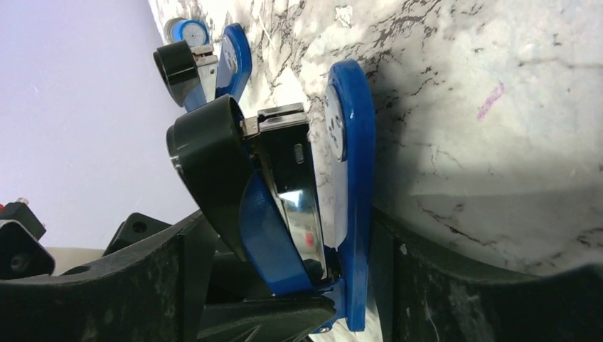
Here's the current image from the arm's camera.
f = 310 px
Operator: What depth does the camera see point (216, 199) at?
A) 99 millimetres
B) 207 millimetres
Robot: A
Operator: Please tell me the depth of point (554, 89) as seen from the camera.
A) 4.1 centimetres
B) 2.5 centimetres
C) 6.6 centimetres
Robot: C
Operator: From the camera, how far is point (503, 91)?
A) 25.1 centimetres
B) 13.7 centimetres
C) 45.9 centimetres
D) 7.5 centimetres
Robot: D
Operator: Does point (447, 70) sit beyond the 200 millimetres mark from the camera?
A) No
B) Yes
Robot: A
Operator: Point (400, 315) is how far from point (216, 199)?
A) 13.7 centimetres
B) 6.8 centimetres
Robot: B
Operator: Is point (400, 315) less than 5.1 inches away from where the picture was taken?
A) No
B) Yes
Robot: B
